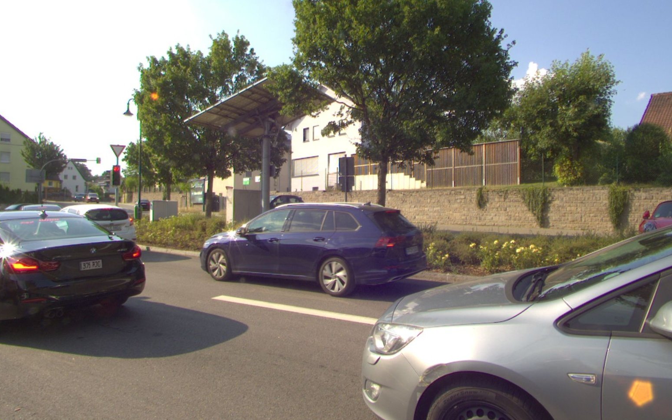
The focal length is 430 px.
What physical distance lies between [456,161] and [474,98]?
18.9 meters

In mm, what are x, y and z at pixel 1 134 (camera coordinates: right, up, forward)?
(-46599, 10151, 58393)

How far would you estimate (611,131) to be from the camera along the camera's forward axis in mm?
19916

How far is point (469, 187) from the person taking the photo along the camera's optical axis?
24.6m

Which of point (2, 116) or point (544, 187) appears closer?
point (544, 187)

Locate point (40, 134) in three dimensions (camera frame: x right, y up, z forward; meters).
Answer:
(-37.71, 9.18, 53.60)

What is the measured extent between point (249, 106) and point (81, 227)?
30.9 feet

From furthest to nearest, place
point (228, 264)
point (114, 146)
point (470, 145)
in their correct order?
point (114, 146) → point (470, 145) → point (228, 264)

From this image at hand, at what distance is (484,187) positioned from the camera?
23830mm

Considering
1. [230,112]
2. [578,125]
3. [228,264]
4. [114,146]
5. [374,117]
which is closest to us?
[228,264]

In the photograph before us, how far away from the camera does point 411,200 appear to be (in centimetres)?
2706

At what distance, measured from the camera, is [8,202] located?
47.9 metres

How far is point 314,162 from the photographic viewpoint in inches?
1641

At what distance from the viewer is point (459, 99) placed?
917 cm

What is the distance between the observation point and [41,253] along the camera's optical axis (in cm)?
469

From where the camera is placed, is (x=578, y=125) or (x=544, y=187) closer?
(x=578, y=125)

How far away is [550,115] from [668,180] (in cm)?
541

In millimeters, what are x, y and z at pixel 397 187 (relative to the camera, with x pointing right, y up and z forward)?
(4493, 1587, 31112)

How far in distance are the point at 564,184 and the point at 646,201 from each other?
4089 millimetres

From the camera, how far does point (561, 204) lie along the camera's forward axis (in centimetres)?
2060

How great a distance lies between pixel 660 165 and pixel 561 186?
13.6 ft

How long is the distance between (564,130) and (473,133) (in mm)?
14189

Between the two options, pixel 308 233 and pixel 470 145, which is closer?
pixel 308 233
